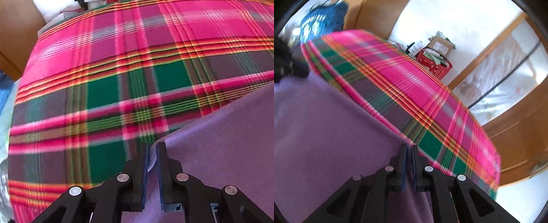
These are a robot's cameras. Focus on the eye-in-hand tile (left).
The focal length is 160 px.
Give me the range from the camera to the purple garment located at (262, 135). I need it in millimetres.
111
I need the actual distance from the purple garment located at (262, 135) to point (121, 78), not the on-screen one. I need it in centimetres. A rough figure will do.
16
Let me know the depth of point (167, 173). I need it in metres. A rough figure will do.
0.08
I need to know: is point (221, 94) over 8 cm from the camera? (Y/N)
Y.
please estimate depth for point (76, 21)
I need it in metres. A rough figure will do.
0.24
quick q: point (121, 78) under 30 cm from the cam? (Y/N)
Y.
